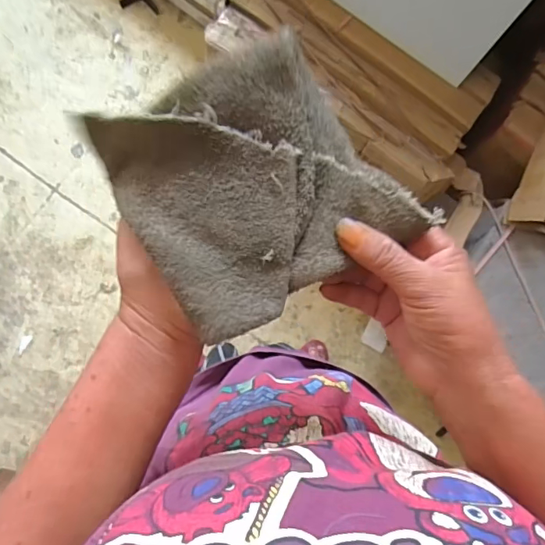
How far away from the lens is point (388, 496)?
0.221 m

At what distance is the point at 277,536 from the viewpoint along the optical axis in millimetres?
193

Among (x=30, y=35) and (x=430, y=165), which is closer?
(x=430, y=165)

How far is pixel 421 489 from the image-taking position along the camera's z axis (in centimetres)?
22.6

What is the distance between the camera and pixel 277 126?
293mm

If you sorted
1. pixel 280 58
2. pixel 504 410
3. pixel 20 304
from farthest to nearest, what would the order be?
1. pixel 20 304
2. pixel 280 58
3. pixel 504 410

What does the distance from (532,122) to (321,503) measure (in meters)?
1.173

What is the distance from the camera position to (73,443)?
0.900 ft

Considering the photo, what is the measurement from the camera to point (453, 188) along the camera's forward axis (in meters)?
1.190

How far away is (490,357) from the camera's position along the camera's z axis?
0.860 feet

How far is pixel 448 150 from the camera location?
111.6 cm

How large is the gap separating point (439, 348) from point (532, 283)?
994 mm

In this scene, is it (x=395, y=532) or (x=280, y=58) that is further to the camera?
(x=280, y=58)

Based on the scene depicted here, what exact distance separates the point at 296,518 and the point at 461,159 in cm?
115.9

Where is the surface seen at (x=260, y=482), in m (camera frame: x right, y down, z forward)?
(-0.006, 0.097, 0.223)

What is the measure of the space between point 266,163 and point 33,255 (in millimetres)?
1122

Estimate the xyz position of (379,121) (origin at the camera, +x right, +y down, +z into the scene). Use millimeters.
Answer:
(248, -352, 1123)

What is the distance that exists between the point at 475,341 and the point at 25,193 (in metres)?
1.266

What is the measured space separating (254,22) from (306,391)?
3.151ft

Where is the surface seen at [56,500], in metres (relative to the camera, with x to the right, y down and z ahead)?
(-0.119, 0.126, 0.266)

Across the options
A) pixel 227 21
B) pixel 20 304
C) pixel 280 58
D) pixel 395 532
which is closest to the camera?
pixel 395 532

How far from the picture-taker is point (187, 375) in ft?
0.974

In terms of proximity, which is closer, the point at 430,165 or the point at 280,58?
the point at 280,58
